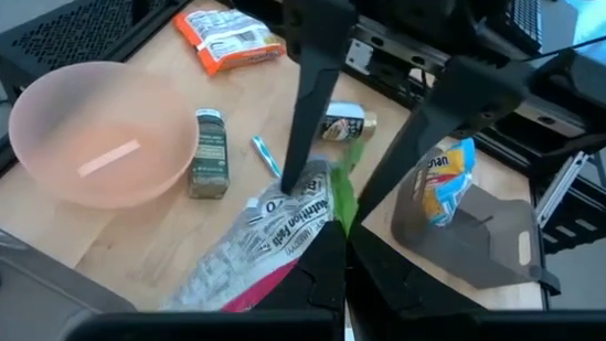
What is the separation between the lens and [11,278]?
0.323 metres

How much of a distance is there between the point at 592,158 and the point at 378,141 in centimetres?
291.9

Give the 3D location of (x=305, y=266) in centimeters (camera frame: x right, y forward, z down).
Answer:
(0.0, 7.5, 2.0)

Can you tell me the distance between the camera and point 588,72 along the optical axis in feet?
0.428

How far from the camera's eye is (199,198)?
0.428m

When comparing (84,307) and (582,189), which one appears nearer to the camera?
(84,307)

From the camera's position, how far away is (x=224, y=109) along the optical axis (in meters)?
0.514

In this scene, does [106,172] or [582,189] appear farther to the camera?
[582,189]

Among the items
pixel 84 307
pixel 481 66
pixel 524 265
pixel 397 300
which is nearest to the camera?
pixel 397 300

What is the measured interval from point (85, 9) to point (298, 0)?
0.935 m

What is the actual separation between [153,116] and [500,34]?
2.671 ft

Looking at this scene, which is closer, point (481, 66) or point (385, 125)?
point (481, 66)

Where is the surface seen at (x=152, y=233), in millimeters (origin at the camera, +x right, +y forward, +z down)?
(-164, 390, 69)

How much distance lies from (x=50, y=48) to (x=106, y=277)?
0.656 m

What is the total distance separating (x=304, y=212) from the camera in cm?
12.6

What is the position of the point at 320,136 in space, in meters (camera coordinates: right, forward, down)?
(0.026, 0.525, -0.050)

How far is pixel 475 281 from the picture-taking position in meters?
0.507

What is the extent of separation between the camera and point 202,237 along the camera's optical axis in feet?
1.340

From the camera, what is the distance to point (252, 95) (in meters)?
0.547

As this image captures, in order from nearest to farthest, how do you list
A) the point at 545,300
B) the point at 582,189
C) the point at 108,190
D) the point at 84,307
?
the point at 84,307 → the point at 108,190 → the point at 545,300 → the point at 582,189

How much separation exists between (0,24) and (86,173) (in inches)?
59.06

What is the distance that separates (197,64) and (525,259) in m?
0.554

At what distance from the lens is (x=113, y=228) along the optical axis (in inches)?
14.87
